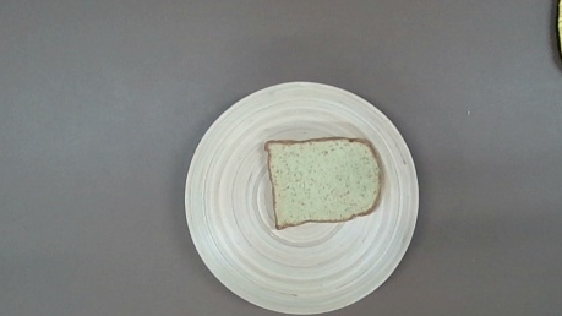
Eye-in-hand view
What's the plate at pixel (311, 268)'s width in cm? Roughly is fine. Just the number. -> 31
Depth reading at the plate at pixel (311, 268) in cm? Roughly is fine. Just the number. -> 65
